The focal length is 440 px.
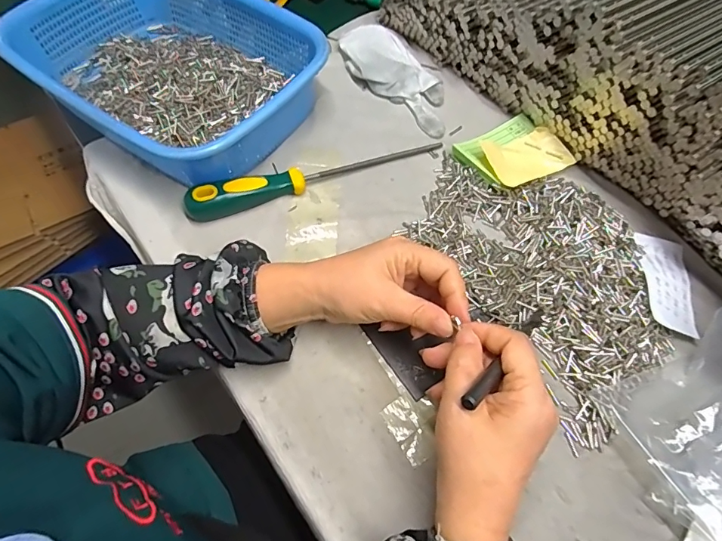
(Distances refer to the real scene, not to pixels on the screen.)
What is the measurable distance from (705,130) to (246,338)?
0.354 meters

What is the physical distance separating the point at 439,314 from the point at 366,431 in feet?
0.336

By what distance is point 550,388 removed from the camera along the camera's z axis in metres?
0.339

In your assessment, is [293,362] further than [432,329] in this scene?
Yes

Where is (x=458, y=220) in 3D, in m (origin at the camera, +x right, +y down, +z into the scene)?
(0.089, -0.046, 0.405)

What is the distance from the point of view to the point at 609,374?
1.083 feet

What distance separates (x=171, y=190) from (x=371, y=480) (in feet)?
1.039

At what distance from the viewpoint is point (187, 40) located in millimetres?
514

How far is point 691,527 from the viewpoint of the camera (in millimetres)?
285

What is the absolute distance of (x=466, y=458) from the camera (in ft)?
0.768

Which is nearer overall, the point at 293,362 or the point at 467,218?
the point at 293,362

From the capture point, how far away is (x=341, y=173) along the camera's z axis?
434mm

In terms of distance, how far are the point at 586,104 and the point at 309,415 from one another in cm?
36.2

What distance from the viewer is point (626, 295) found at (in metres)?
0.357

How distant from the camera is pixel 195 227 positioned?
40.0cm

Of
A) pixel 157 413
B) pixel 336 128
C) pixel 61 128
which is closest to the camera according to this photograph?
pixel 336 128

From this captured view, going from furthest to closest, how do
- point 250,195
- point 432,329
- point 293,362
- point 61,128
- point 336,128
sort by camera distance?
1. point 61,128
2. point 336,128
3. point 250,195
4. point 293,362
5. point 432,329

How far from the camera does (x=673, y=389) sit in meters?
0.334

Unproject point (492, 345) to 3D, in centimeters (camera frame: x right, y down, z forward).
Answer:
(7.9, 4.5, 26.5)

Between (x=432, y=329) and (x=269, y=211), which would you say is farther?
(x=269, y=211)

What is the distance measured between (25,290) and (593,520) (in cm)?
40.6

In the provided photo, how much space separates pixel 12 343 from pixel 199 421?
328 millimetres

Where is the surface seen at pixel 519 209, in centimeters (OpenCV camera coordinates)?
(14.6, -5.6, 41.1)
